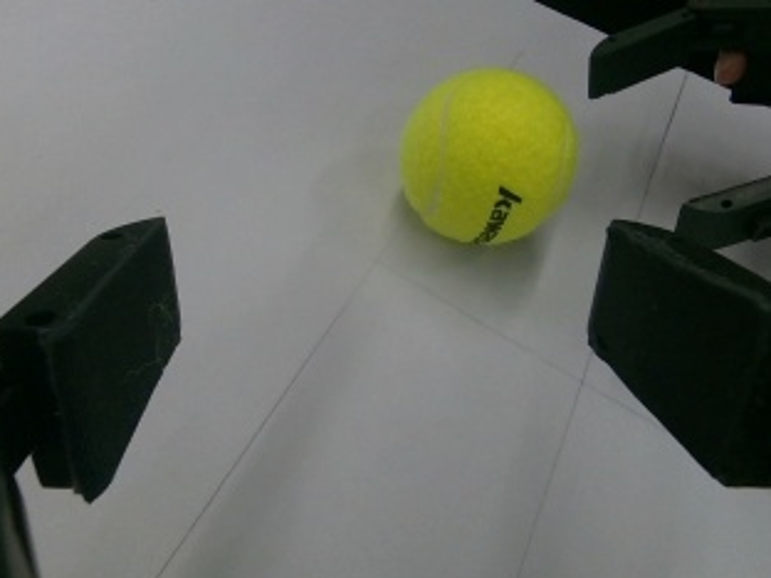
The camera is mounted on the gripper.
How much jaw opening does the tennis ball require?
6.1 centimetres
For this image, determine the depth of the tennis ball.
17.9 centimetres
